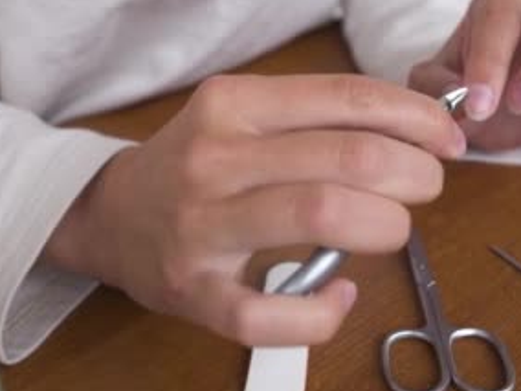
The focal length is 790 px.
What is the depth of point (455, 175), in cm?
40.9
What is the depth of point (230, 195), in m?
0.26
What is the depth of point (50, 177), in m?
0.31
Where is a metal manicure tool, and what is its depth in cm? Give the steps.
Location: (338, 257)
Endpoints: (294, 294), (465, 89)
Size in pixels = √((465 − 294)² + (294 − 89)²) = 267 px
True size ≈ 9.0 cm
Depth = focal length × true size ÷ size in pixels = 790 × 9.0 ÷ 267 = 26.6 cm
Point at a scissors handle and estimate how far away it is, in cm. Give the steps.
Location: (448, 364)
Endpoints: (382, 358), (514, 369)
Size in pixels = √((514 − 382)² + (369 − 358)²) = 132 px
True size ≈ 5.0 cm
Depth = focal length × true size ÷ size in pixels = 790 × 5.0 ÷ 132 = 29.9 cm
